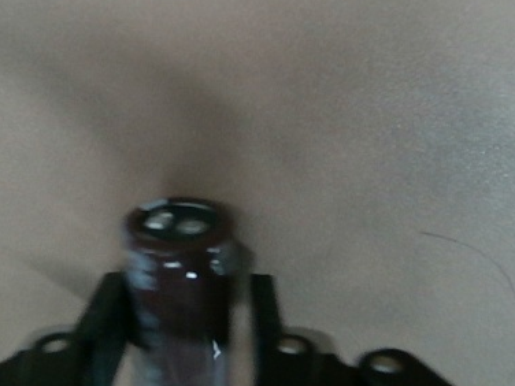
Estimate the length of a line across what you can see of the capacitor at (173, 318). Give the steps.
Actual size ~ 2.6 cm
Endpoints: (136, 318), (229, 318)
Size in pixels = 229 - 136 = 93 px
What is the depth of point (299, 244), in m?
0.160
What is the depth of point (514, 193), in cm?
15.5
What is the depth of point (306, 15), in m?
0.139
